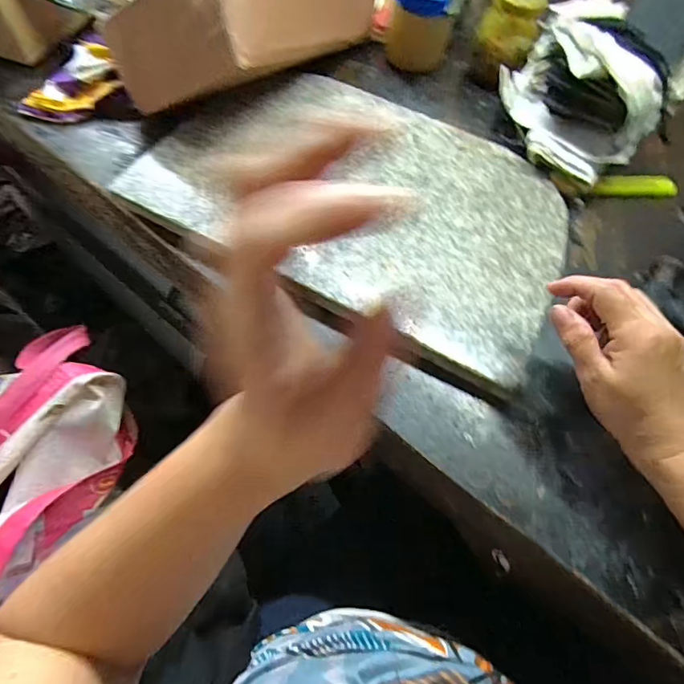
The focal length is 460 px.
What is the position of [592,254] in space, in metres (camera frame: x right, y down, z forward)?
(0.251, -0.088, 0.465)

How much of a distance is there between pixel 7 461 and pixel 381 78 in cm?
59.9

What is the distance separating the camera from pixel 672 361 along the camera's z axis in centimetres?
30.6

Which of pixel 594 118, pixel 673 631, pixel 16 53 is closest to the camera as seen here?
pixel 673 631

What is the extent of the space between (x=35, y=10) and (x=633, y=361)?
27.26 inches

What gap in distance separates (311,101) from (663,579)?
532mm

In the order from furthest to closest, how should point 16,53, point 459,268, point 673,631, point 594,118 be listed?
1. point 16,53
2. point 594,118
3. point 459,268
4. point 673,631

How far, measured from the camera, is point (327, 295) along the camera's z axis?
15.49 inches

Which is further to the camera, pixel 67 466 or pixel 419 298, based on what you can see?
pixel 67 466

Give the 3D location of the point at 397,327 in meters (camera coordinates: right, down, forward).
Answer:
(0.046, -0.012, 0.383)

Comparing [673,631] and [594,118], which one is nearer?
[673,631]

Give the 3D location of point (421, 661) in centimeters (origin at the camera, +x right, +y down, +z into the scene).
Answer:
(5.8, 23.1, 33.7)

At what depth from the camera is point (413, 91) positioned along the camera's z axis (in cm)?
58.3

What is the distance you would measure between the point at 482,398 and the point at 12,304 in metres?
0.646

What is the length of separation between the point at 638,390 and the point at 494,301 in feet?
0.457

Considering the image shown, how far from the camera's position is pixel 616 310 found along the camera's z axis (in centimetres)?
30.7

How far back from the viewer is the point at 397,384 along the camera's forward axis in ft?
1.241

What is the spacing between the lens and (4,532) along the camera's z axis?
0.435 metres

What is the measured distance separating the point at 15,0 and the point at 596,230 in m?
0.662

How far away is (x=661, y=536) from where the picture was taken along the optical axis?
327 millimetres

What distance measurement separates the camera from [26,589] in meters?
0.255

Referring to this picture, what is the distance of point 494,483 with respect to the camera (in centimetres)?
34.2

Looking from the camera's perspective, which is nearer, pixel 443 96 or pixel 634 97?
pixel 634 97
